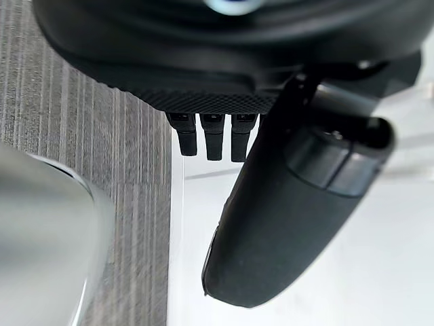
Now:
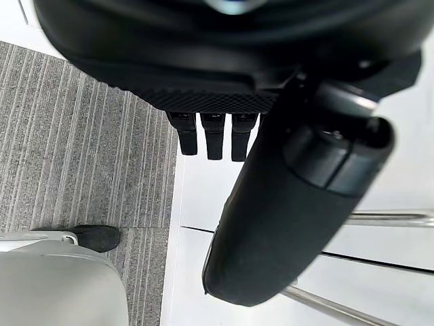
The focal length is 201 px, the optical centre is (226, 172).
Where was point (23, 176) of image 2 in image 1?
[21, 132]
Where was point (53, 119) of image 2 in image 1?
[43, 72]
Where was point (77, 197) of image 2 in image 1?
[80, 153]
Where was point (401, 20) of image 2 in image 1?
on the gripper
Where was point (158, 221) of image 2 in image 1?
[160, 177]
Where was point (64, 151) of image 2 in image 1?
[59, 106]
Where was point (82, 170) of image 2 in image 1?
[81, 126]
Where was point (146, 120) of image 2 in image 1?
hidden
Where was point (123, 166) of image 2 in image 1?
[120, 123]
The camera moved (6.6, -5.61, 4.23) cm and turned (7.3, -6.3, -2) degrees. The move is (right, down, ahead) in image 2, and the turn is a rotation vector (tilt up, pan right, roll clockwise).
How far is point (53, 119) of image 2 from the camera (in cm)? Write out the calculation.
Same point in image 1: (43, 72)
Lens distortion: small
Without the rotation = (43, 72) rotated by (-7.3, 6.3, 2) degrees = (90, 104)
Shift in x = 90 - 53 = 37 px
Pixels from centre = 90 - 226 = -136 px
Depth = (focal length · move right - pixels from centre · move ahead) / shift = (201 · 6.6 - (-136) · 4.23) / 37 = (1326.6 - (-575.28)) / 37 = 1901.88 / 37 = 51.4 cm
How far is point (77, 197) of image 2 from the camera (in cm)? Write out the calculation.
Same point in image 1: (80, 153)
Lens distortion: small
Without the rotation = (80, 153) rotated by (-7.3, 6.3, 2) degrees = (112, 175)
Shift in x = 112 - 77 = 35 px
Pixels from centre = 112 - 226 = -114 px
Depth = (focal length · move right - pixels from centre · move ahead) / shift = (201 · 6.6 - (-114) · 4.23) / 35 = (1326.6 - (-482.22)) / 35 = 1808.82 / 35 = 51.7 cm
